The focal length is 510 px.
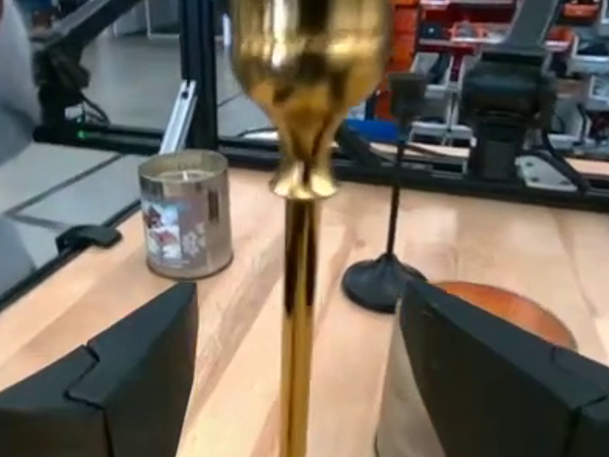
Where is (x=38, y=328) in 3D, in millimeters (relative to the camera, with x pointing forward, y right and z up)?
(343, -191, -72)

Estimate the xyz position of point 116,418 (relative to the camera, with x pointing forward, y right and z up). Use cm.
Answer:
(5.9, -2.3, -2.3)

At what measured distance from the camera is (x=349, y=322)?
37.3cm

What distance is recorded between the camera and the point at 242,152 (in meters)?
0.66

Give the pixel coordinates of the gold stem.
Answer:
(295, 245)

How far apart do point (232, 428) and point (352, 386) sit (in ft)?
0.26

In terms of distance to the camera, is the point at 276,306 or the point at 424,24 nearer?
the point at 276,306

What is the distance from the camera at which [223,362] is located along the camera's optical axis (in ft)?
1.07

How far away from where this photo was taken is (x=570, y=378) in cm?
6.8

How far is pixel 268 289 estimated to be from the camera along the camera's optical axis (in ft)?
1.32

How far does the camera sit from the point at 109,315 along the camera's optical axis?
363 millimetres

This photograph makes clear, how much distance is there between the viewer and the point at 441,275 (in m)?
0.44

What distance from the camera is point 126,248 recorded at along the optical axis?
1.480ft

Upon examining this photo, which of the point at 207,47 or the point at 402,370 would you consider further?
the point at 207,47

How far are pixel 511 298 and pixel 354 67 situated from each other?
217 millimetres

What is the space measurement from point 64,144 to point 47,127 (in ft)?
0.12

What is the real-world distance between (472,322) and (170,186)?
1.050 ft

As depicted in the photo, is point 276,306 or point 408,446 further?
point 276,306
